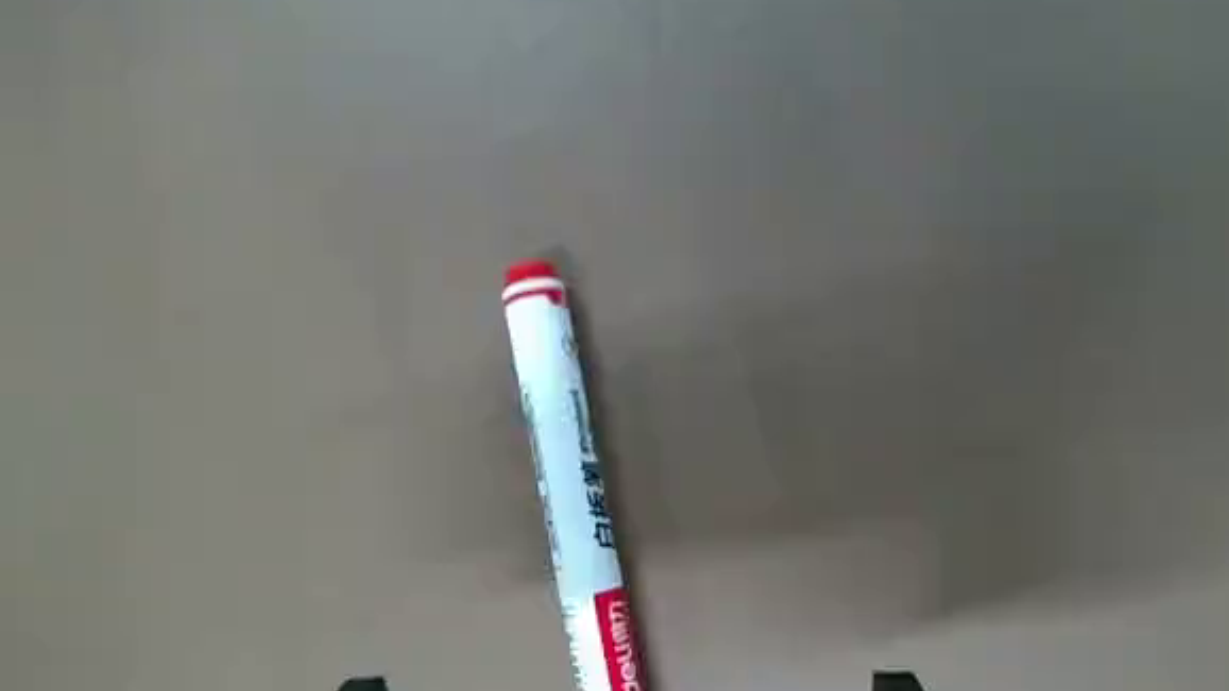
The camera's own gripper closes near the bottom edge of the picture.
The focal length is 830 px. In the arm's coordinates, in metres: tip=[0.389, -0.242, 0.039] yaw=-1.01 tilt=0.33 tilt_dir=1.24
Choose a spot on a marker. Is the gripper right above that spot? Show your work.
Marker: pixel (579, 564)
Where the gripper would land: (681, 652)
Offset right in the image ~ -0.021 m
Offset up in the image ~ 0.021 m
Image right, in the arm's axes = (cos(yaw), sin(yaw)) = (cos(-1.01), sin(-1.01)) = (0.532, -0.847)
Image up, in the arm's axes = (-sin(yaw), cos(yaw)) = (0.847, 0.532)
Move = offset right * image right + offset up * image up = -0.021 * (0.532, -0.847) + 0.021 * (0.847, 0.532) = (0.007, 0.029) m
Goal = tip + move = (0.389, -0.242) + (0.007, 0.029) = (0.396, -0.213) m
Distance to move = sqrt(0.007**2 + 0.029**2) = 0.030 m
Lined up (within 0.02 m)? 0.030 >= 0.02, so no
